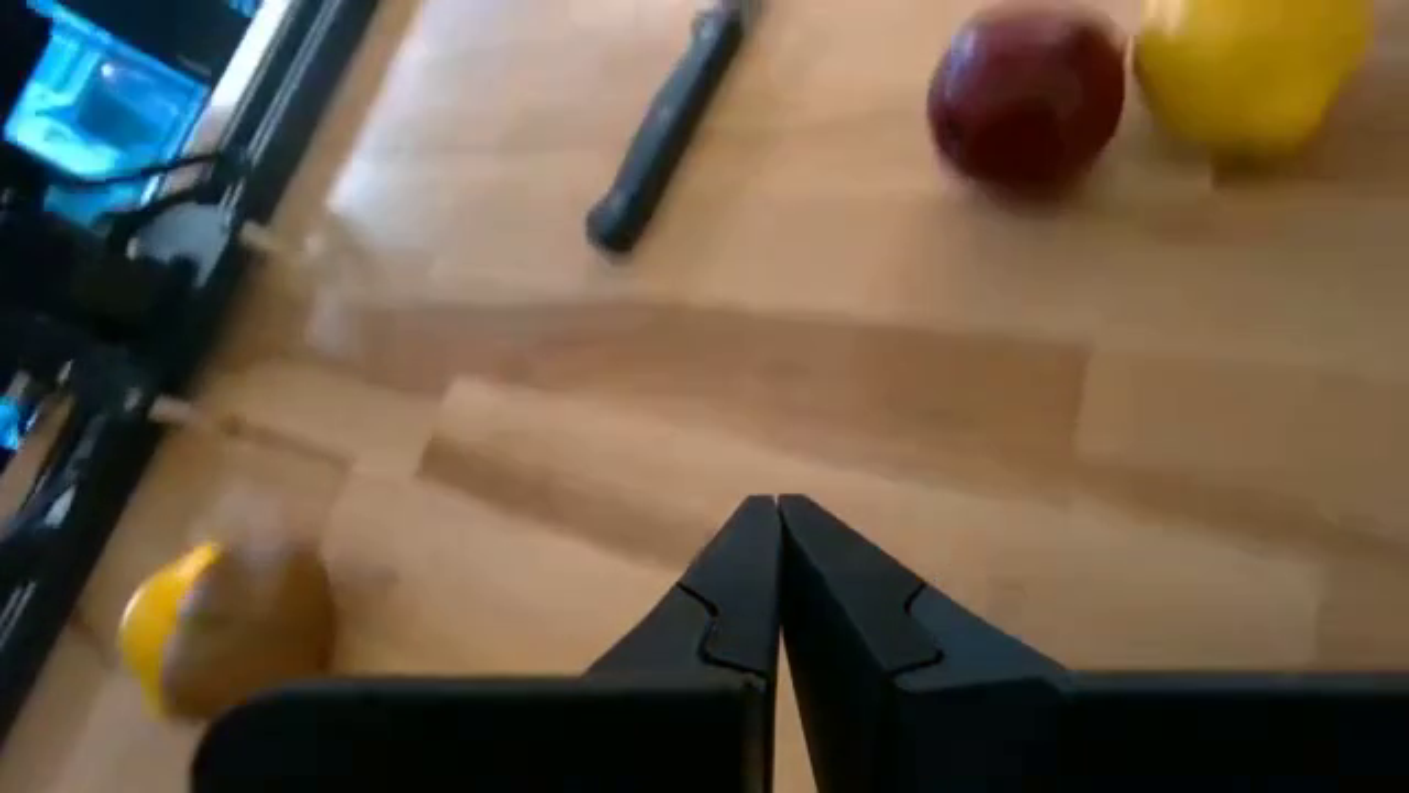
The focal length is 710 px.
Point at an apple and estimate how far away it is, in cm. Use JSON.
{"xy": [1029, 75], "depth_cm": 17.2}
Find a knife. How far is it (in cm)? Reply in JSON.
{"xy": [619, 219], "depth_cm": 26.4}
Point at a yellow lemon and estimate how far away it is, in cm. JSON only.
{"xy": [1244, 62], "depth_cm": 15.5}
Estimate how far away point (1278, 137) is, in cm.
15.7
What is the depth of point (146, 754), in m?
0.30
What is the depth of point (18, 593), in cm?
36.5
